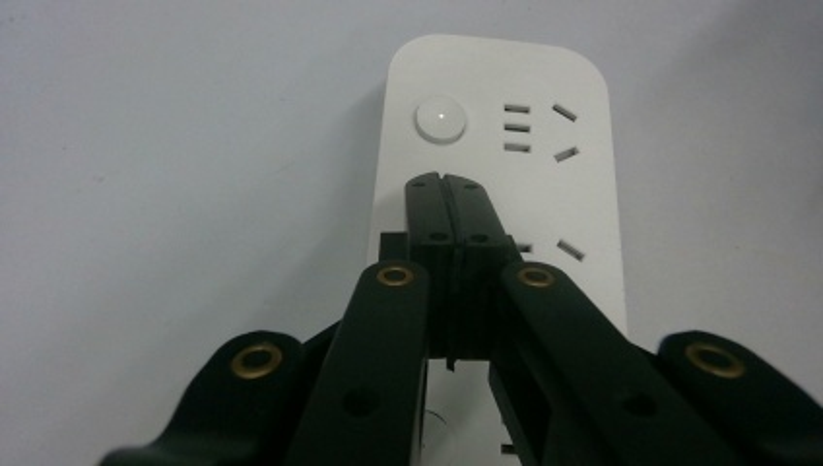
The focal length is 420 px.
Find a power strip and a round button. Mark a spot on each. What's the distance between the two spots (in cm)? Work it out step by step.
Power strip: pixel (495, 111), depth ≈ 12.4 cm
Round button: pixel (437, 115), depth ≈ 12.1 cm
Offset across the image ≈ 1.8 cm
Depth offset = 12.4 − 12.1 = 0.3 cm
Distance = √(offset across the image² + depth offset²) = √(1.8² + 0.3²) = 1.8 cm
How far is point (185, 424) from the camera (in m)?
0.050
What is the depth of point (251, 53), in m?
0.162
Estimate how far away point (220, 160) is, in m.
0.147
